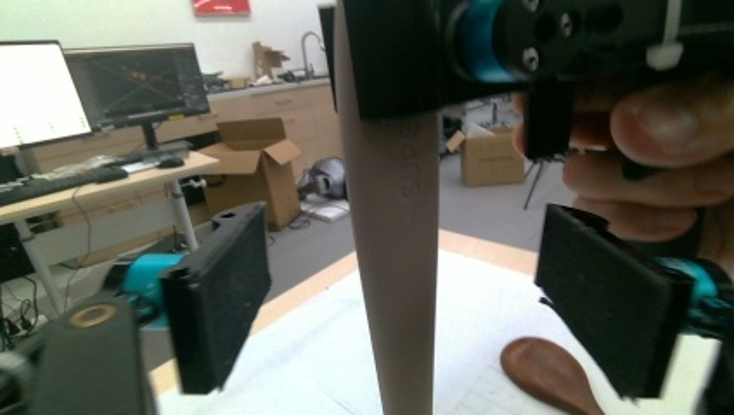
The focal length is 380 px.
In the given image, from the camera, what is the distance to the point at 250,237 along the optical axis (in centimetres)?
10.8

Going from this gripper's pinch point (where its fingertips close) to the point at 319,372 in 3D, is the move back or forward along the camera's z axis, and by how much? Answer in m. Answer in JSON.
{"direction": "forward", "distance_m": 0.306}

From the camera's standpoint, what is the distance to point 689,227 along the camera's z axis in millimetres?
112

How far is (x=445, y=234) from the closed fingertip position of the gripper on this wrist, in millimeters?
633

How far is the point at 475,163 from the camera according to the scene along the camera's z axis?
8.956 feet

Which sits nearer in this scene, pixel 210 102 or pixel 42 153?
pixel 42 153

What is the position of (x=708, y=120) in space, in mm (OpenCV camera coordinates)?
(62, -16, 67)

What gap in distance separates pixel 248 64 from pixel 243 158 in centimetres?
142.2

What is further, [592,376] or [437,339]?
[437,339]

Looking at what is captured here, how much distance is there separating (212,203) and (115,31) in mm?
1313

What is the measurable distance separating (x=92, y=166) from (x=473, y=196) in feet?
7.13

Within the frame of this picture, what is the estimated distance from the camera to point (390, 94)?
0.06 m

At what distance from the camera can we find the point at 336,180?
265.4 cm

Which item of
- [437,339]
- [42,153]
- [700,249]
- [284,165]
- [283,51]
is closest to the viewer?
[700,249]

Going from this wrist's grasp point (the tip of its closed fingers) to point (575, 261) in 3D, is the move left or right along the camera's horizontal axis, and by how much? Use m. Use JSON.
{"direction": "right", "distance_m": 0.045}

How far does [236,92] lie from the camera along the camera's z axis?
8.854ft

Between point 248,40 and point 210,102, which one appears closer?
point 210,102

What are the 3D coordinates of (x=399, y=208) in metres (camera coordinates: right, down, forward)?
(0.006, 0.000, 0.068)

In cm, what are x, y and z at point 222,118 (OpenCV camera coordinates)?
(-101.6, -62.1, 262.8)

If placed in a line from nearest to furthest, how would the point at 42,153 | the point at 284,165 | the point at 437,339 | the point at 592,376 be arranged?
1. the point at 592,376
2. the point at 437,339
3. the point at 42,153
4. the point at 284,165

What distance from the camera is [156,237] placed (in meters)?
2.37

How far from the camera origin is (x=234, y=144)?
253.3cm

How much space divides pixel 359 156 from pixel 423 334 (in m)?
0.04

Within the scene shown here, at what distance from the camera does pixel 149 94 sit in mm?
1657

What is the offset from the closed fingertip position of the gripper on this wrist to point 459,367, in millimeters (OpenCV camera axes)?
(91, 167, 293)

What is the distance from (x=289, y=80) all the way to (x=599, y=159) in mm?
3244

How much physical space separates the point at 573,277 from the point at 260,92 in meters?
2.98
